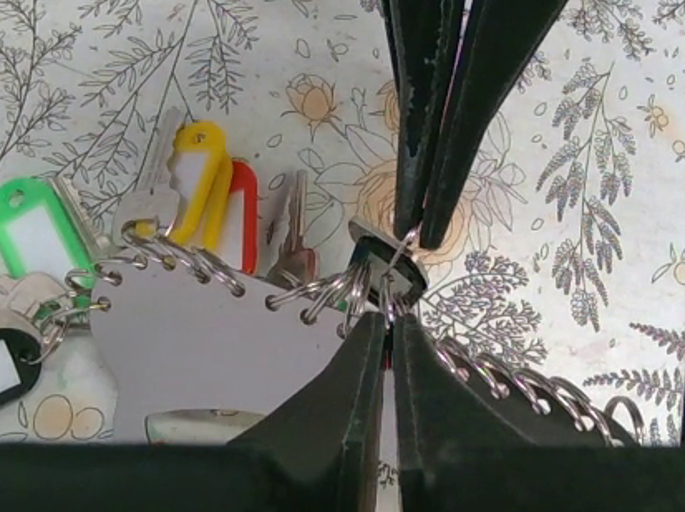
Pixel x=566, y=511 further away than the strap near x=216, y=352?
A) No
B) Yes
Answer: A) No
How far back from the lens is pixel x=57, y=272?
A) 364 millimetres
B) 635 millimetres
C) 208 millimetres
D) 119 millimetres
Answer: C) 208 millimetres
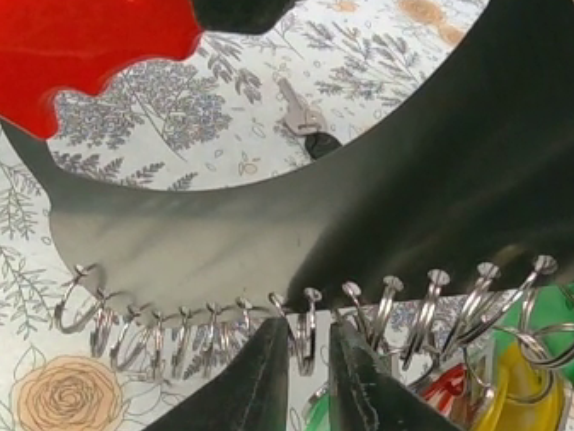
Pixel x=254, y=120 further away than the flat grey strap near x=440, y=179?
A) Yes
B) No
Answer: A) Yes
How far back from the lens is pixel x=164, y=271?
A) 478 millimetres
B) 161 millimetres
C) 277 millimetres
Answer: B) 161 millimetres
